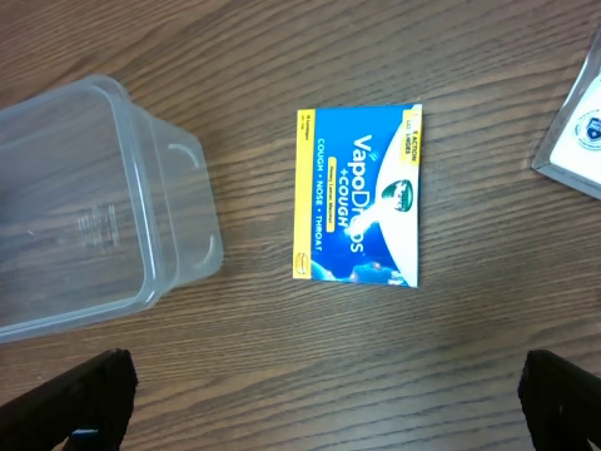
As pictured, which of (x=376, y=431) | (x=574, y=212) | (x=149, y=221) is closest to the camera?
(x=149, y=221)

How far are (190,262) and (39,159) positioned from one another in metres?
0.18

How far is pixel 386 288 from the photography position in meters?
0.28

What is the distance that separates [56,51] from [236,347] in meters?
0.30

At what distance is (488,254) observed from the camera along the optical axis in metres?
0.26

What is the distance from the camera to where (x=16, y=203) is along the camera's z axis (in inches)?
14.87

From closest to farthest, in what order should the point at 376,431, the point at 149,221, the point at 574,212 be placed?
the point at 149,221
the point at 574,212
the point at 376,431

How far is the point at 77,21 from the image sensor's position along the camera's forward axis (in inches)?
14.04

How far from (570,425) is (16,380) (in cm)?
44.4

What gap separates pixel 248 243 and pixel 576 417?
254 millimetres

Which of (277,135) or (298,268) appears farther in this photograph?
(277,135)

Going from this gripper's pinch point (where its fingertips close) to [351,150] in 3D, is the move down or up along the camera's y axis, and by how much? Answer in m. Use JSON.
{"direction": "up", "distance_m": 0.082}

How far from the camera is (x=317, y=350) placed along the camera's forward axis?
293 millimetres

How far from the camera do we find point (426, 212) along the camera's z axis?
0.27 meters

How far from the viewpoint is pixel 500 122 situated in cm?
25.4

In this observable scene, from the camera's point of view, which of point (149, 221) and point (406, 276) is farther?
point (406, 276)

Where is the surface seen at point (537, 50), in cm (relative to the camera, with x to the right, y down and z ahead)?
(15.0, -11.1, 24.7)

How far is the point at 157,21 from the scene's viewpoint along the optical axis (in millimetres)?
332

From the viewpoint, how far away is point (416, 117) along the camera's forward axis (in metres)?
0.24

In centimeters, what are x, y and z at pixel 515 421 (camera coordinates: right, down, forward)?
(13.8, 12.6, 25.2)

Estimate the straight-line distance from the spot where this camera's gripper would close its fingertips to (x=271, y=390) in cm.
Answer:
22.8

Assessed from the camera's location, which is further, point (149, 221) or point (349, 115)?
point (349, 115)

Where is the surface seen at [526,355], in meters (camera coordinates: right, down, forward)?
(0.144, 0.083, 0.250)

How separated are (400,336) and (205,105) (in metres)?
0.22

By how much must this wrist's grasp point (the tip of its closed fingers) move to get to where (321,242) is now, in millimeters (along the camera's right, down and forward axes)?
(9, -24, 169)

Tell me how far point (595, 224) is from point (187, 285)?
0.29 meters

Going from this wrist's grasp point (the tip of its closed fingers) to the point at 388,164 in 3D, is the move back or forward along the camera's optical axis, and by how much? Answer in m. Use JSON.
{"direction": "forward", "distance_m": 0.153}
